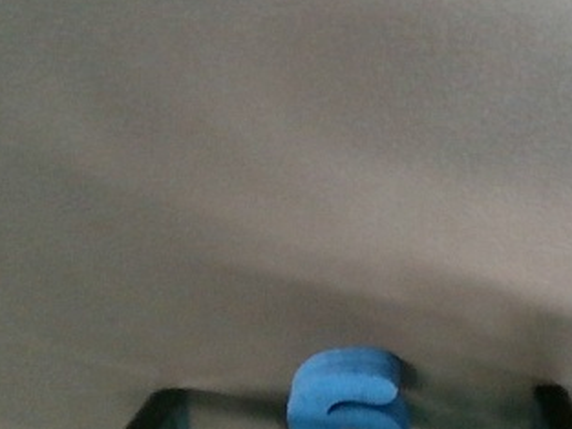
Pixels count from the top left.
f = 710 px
depth at point column 267, row 283:
13.9 centimeters
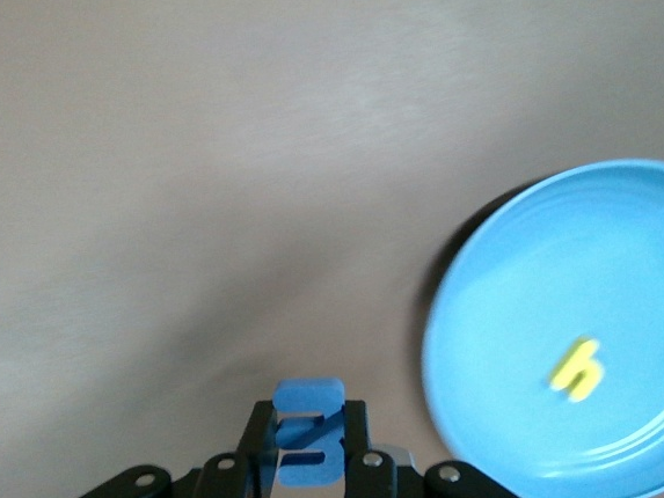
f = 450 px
depth at point column 575, row 475:
25.8 centimeters
